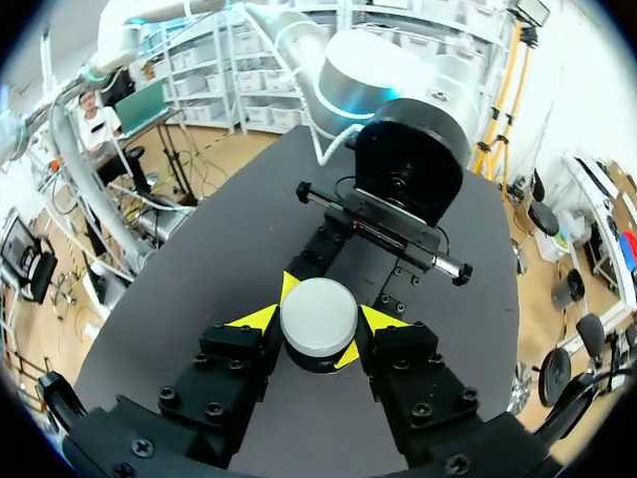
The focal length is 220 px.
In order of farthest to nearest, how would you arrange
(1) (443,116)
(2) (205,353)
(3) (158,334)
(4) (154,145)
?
(4) (154,145) → (3) (158,334) → (1) (443,116) → (2) (205,353)

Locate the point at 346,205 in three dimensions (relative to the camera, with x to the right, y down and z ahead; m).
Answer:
(0.020, -0.024, 0.153)

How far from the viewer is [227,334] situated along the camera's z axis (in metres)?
0.08

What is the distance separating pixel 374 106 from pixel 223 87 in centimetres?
255.6

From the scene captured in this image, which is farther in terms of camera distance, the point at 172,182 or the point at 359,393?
the point at 172,182

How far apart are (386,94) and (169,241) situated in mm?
453

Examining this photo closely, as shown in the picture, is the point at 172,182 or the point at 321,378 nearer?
the point at 321,378

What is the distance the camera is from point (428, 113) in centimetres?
9.2

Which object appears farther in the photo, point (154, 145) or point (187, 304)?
point (154, 145)

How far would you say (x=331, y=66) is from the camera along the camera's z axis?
210mm

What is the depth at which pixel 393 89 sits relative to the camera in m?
0.22

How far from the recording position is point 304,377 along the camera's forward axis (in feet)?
0.79

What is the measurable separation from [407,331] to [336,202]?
10.9 cm

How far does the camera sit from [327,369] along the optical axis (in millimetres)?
140

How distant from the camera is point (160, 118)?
990 millimetres

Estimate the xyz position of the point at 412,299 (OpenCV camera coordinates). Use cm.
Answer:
(14.3, 9.3, 30.5)

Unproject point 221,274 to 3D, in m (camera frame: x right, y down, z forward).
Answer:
(-0.156, 0.059, 0.331)

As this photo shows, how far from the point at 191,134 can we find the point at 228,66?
3.521ft

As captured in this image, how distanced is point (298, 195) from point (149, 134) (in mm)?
4262

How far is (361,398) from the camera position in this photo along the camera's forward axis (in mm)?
221

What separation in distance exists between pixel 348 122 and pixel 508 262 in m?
0.42

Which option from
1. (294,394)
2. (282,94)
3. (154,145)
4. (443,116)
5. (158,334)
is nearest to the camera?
(443,116)

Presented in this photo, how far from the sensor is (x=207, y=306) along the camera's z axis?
296 millimetres
